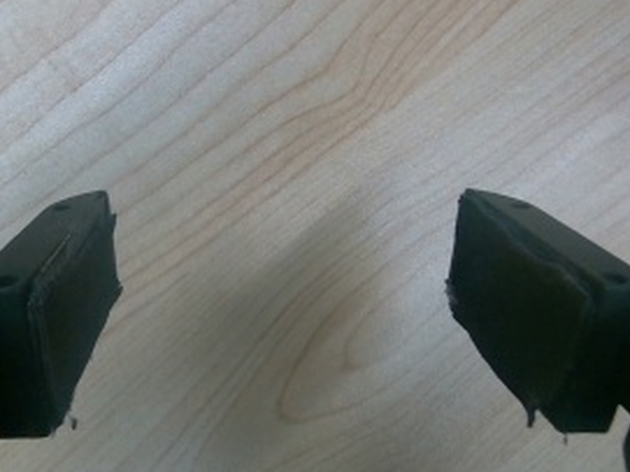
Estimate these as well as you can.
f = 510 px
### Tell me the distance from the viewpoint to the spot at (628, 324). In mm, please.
About 75 millimetres.

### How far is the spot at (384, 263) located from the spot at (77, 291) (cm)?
About 8.1 centimetres.

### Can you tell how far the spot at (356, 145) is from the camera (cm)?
About 13.7 centimetres.

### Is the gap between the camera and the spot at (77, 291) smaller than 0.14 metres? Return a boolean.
True

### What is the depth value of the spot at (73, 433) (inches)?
About 4.9 inches.

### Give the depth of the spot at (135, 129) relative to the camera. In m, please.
About 0.128 metres.

